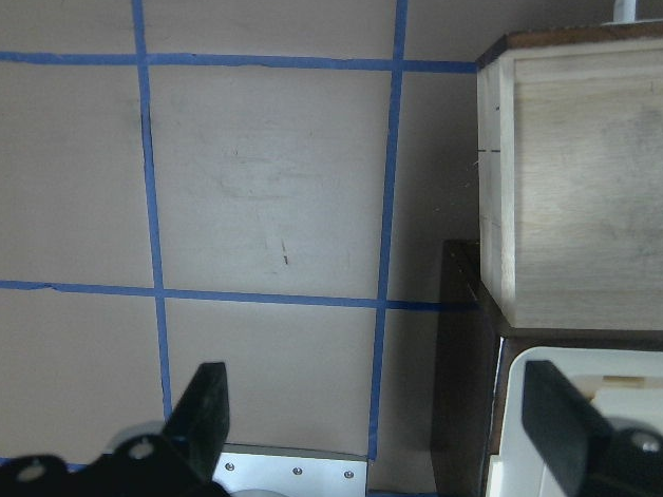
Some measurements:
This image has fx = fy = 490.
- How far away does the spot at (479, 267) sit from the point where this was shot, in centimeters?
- 40.4 centimeters or so.
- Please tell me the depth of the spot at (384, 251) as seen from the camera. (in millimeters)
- The camera is 500 millimeters from the spot at (384, 251).
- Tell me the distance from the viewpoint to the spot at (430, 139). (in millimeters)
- Depth: 464 millimeters.
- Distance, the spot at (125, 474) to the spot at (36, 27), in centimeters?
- Straight line: 49.9 centimeters.
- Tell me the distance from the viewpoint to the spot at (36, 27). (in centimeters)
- It's roughly 45.7 centimeters from the lens.
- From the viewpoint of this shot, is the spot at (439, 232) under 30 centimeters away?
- nope
